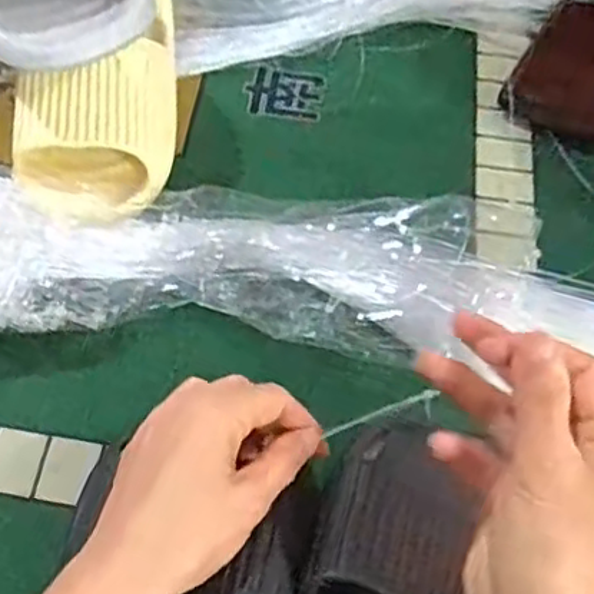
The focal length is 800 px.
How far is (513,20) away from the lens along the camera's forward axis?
71.7cm

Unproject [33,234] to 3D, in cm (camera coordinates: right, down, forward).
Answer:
(-15.2, -3.6, 46.1)

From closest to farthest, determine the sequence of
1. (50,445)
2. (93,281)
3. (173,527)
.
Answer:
(173,527)
(50,445)
(93,281)

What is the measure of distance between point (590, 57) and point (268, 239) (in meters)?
0.33

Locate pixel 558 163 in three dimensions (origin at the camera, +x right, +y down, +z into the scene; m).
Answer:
(0.180, -0.088, 0.621)

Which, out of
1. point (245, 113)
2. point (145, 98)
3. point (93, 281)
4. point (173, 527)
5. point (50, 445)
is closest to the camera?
point (173, 527)

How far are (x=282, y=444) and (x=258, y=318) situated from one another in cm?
13.6

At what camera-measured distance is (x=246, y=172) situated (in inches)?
23.40

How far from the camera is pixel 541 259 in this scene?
55.2 centimetres

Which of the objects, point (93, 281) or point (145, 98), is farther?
point (145, 98)

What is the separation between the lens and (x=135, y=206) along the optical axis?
528 mm

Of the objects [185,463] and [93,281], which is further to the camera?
[93,281]

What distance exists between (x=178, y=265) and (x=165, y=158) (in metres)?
0.10

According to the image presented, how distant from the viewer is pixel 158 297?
48.7 cm

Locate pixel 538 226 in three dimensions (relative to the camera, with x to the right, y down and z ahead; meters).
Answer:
(0.157, -0.042, 0.578)

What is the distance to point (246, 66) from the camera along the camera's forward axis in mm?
653

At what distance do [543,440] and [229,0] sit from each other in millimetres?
472

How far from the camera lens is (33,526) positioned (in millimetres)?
402

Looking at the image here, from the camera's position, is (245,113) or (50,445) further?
(245,113)

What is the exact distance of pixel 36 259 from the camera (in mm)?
458

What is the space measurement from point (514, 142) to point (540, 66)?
8.3 cm

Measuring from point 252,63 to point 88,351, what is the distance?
11.44 inches

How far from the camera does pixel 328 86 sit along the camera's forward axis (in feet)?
2.15
